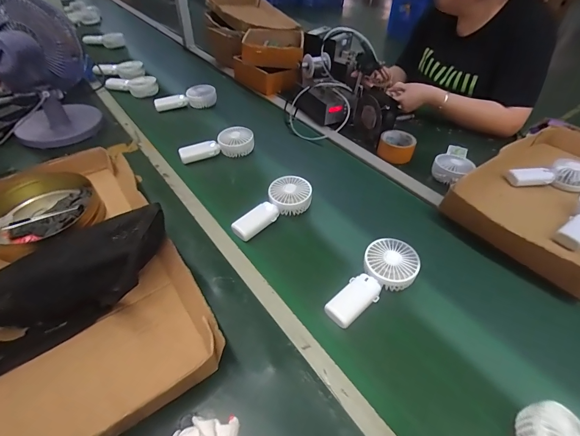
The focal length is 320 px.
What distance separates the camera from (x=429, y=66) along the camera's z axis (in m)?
1.03

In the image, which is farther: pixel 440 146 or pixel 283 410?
pixel 440 146

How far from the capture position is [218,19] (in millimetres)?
1500

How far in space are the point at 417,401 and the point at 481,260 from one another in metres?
0.29

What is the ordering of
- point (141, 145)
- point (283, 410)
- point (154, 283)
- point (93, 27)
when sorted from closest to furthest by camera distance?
point (283, 410)
point (154, 283)
point (141, 145)
point (93, 27)

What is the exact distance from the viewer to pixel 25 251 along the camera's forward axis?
50.6cm

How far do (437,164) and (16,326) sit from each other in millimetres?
820

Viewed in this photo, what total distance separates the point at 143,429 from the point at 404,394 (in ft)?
1.16

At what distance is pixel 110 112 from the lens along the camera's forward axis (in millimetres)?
918

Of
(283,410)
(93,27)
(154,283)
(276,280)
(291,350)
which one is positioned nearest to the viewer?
(283,410)

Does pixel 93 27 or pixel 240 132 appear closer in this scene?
pixel 240 132

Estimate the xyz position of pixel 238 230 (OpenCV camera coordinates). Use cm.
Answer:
(-9.6, 2.4, 60.3)

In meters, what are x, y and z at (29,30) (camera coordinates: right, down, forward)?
(-0.604, -0.433, 0.751)

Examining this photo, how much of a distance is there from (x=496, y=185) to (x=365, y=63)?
0.44m

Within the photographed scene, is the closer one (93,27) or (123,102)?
(123,102)

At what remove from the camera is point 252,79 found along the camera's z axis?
103.7 cm

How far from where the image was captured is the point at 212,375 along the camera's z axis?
16.76 inches

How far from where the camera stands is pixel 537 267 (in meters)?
0.55

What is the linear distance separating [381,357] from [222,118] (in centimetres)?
78.3

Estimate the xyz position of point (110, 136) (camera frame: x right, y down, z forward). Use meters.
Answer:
(-0.485, -0.220, 0.874)

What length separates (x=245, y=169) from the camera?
0.79 metres

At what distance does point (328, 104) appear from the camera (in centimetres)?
90.3

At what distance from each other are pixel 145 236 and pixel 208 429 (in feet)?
0.87
